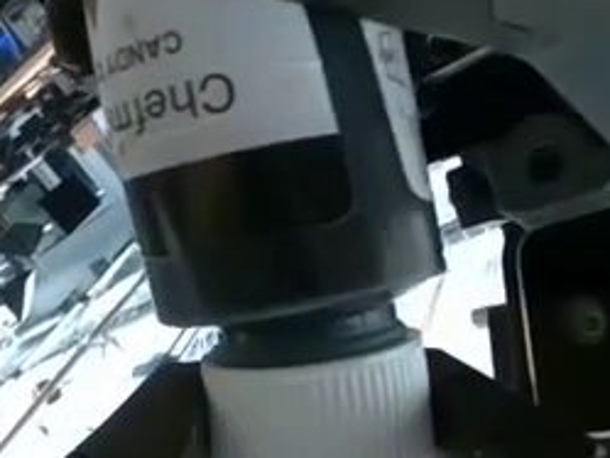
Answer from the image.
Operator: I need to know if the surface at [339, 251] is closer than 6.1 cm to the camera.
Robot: Nope
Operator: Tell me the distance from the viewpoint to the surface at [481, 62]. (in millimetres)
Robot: It's about 138 mm away.
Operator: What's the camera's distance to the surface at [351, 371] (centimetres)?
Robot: Roughly 8.7 cm from the viewpoint.
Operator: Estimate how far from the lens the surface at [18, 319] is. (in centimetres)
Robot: The depth is 447.0 cm.
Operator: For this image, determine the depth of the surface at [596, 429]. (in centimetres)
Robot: It's about 14.7 cm away.
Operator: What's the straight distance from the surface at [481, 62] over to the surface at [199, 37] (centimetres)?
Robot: That's roughly 6.9 cm.
